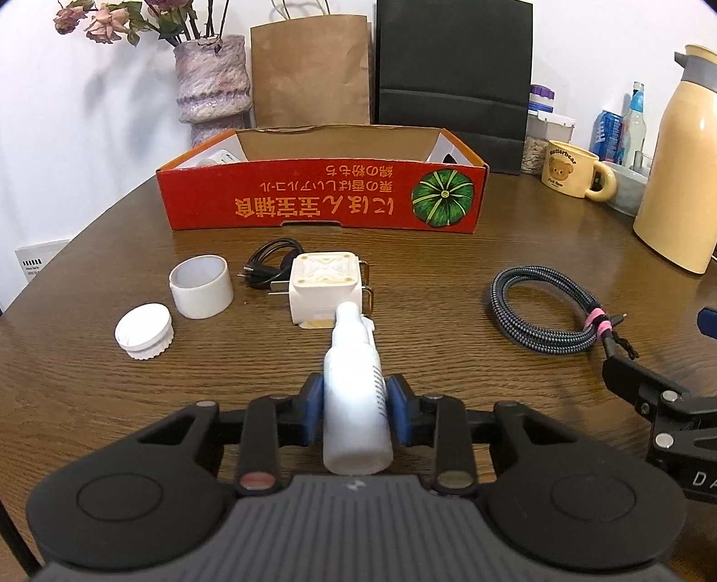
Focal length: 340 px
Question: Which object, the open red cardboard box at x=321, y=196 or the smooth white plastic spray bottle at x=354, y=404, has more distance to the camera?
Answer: The open red cardboard box is the farther one.

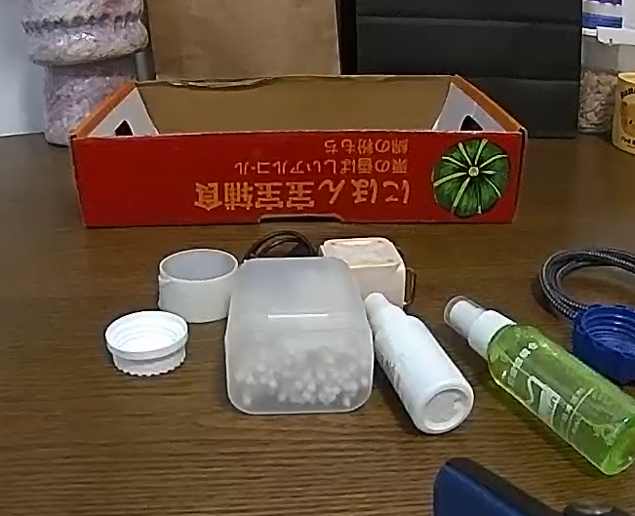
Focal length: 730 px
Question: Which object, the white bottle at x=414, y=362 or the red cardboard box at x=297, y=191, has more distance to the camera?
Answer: The red cardboard box is the farther one.

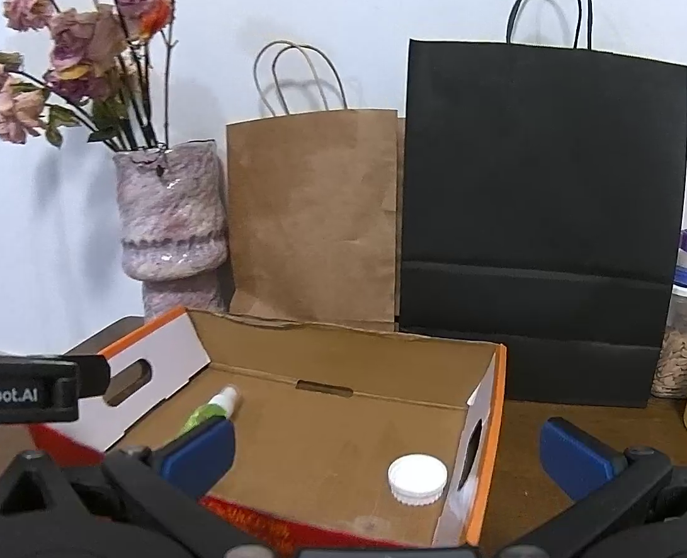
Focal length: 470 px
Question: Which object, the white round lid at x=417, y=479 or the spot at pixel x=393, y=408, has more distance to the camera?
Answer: The spot at pixel x=393, y=408 is the farther one.

